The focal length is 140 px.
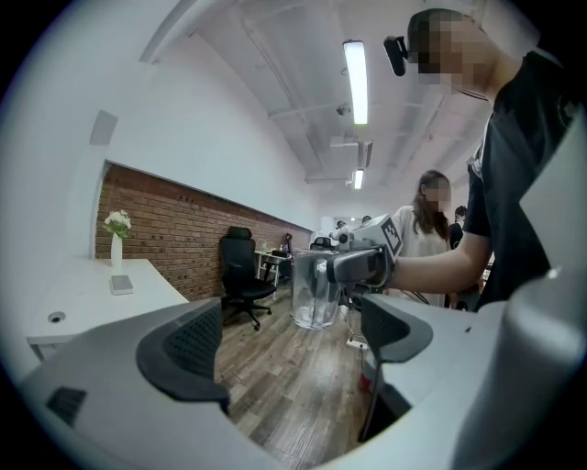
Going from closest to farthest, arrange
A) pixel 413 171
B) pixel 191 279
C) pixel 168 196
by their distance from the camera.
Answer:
pixel 168 196, pixel 191 279, pixel 413 171

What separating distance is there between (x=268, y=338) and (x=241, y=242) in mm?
1184

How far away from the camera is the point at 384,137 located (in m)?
2.286

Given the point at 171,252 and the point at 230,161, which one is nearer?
the point at 171,252

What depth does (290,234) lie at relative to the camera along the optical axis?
3341 millimetres

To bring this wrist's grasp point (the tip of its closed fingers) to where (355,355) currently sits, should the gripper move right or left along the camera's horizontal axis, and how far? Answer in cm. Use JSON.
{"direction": "right", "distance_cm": 58.0}

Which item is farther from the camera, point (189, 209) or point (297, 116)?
point (297, 116)

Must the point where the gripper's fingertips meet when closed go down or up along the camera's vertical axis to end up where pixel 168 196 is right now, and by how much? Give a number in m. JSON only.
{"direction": "up", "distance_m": 0.385}

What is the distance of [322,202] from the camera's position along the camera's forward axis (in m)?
5.404

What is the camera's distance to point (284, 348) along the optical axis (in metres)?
1.081

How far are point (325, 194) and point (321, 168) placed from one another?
179.6 cm

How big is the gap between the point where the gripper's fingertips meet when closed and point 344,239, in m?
0.151

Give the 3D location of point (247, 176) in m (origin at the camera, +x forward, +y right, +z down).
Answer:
(1.726, -0.632, -0.768)

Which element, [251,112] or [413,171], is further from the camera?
[413,171]

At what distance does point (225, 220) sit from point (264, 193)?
2.644 ft

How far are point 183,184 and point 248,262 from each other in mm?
1170

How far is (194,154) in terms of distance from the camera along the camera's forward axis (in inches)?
40.06

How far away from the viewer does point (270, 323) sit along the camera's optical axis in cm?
145.5

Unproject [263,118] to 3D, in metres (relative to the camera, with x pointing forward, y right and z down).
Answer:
(1.798, -0.486, -1.825)

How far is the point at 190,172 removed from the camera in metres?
1.019

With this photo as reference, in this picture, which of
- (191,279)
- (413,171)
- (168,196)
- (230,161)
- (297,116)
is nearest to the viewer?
(168,196)

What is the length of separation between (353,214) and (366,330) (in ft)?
17.913

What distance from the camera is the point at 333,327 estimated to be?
1527 mm

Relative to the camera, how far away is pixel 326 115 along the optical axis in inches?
77.77

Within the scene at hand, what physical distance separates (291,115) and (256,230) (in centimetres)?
207.2

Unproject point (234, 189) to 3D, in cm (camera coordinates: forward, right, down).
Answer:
(155.9, -72.7, -53.8)

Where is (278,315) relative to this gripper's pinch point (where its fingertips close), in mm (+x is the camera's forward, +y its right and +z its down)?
(1558, -219, 1021)
